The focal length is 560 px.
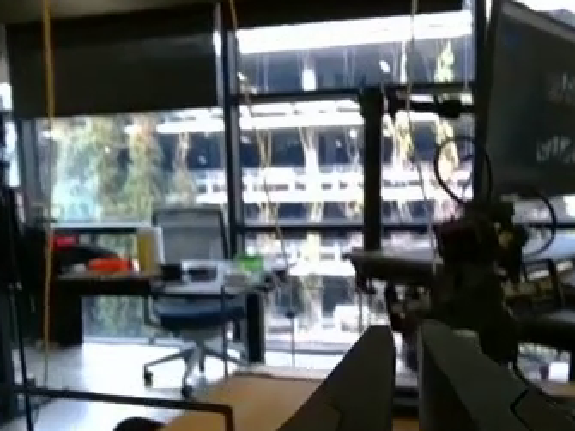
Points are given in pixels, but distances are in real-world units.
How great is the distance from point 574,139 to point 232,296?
1460 millimetres

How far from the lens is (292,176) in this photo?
3.315m

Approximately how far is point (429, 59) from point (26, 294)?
2.270m

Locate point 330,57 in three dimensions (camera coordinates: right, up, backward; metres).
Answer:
(0.248, 0.884, -3.176)

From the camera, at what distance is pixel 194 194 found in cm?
347.3

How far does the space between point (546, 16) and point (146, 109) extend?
2.802 m

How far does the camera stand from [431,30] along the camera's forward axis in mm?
2976

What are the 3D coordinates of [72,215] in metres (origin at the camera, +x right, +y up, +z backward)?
(-1.353, -0.007, -3.678)

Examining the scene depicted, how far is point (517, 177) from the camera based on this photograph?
3.297 ft

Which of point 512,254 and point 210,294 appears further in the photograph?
point 210,294

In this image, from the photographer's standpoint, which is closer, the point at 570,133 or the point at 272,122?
the point at 570,133

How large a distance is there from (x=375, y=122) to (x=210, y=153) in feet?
6.570

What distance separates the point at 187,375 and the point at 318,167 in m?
1.376

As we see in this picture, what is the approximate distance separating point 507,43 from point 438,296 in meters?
0.585

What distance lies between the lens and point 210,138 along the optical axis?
11.212ft

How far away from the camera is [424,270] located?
3.750 ft

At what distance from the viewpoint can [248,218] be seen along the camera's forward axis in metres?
3.395

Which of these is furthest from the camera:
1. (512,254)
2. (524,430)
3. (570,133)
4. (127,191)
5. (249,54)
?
(127,191)

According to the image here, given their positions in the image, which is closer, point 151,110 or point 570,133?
point 570,133

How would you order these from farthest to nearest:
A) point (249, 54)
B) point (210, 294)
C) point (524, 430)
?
point (249, 54) > point (210, 294) > point (524, 430)

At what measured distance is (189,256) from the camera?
2754mm

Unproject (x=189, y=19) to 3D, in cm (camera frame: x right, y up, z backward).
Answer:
(-55.8, 113.1, -336.6)

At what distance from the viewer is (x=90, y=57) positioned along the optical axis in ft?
11.648
